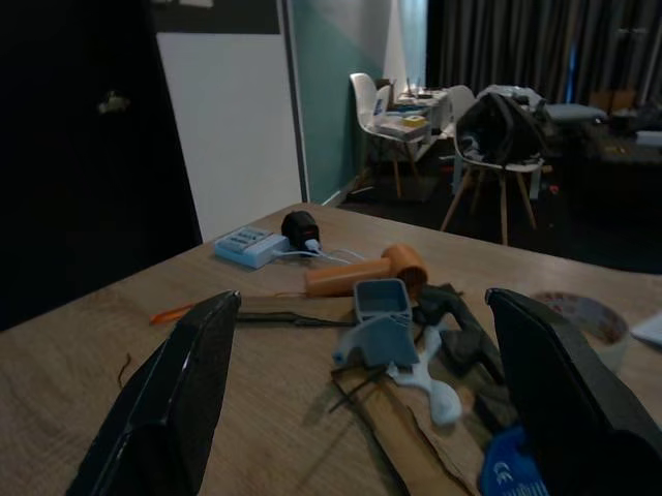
Question: What is the direct line distance between the white scrap located at (x=429, y=385) and the point at (x=305, y=390)?
Answer: about 107 mm

Question: If I'm looking through this camera, how far away is the white scrap located at (x=429, y=385)?
Answer: about 341 mm

Question: the depth at the point at (x=300, y=416)?
Answer: about 338 mm

